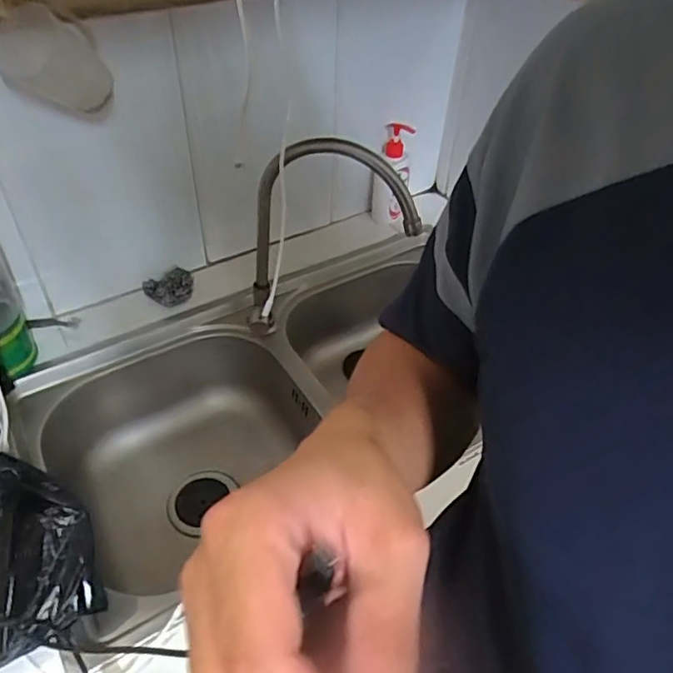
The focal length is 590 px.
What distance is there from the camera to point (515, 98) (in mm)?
276

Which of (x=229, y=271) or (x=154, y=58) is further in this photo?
(x=229, y=271)

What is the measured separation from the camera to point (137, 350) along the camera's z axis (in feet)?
2.763

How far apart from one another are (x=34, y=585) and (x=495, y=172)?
55.4 centimetres

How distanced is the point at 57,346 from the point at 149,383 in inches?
5.32

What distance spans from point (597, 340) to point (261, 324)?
0.635 metres

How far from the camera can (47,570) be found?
0.565m

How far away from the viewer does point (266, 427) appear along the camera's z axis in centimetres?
96.2

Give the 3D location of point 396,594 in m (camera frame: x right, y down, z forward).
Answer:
(0.018, 0.079, 0.180)

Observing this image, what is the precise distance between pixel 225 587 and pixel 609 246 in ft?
0.626

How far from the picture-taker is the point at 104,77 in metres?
0.619

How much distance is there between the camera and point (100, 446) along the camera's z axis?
2.816ft

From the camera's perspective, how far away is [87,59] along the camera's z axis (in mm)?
594

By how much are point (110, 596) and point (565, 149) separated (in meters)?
0.590

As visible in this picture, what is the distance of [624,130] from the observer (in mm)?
229

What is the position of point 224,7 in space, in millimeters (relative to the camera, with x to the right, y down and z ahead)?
(-123, -360, 644)

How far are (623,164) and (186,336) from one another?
2.371ft

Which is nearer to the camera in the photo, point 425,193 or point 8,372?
point 8,372

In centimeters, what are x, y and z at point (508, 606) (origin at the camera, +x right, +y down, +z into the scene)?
(8.7, 13.7, 29.8)

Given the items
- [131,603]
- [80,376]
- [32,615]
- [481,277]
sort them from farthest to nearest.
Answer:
[80,376] → [131,603] → [32,615] → [481,277]

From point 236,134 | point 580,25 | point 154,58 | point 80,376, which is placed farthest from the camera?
point 236,134

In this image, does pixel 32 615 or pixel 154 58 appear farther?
pixel 154 58

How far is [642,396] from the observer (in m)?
0.232
